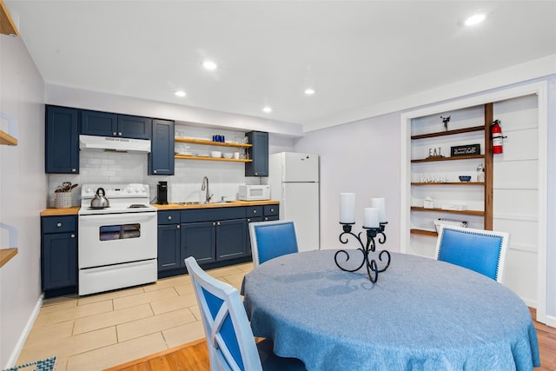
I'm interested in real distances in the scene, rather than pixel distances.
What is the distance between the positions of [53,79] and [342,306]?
3.72m

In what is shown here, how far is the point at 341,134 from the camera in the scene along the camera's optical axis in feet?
15.3

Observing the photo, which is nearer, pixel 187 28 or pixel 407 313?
pixel 407 313

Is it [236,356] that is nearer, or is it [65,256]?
[236,356]

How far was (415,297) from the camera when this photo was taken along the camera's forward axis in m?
1.29

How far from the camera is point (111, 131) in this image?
11.7 feet

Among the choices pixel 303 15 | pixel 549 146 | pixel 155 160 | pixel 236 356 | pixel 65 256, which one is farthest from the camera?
pixel 155 160

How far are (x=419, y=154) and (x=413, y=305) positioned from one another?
315 centimetres

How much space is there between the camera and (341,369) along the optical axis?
981 millimetres

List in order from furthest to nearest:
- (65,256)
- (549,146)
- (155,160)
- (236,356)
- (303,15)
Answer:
(155,160), (65,256), (549,146), (303,15), (236,356)

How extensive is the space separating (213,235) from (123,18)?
110 inches

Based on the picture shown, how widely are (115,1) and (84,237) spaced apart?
242 centimetres

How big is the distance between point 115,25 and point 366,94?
276 centimetres

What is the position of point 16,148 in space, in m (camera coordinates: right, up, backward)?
(-1.88, 0.27, -2.05)

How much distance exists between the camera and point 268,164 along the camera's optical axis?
502cm

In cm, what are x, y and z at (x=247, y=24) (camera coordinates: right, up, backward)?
(-22, 116, -205)

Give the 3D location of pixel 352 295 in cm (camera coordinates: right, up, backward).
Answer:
(34, -51, -132)

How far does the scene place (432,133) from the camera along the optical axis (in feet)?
12.1

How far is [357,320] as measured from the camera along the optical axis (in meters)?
1.10

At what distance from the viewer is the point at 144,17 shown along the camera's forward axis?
1973mm

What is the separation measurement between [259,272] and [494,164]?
2.99 metres

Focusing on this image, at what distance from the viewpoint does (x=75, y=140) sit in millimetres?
3369

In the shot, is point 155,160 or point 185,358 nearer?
point 185,358
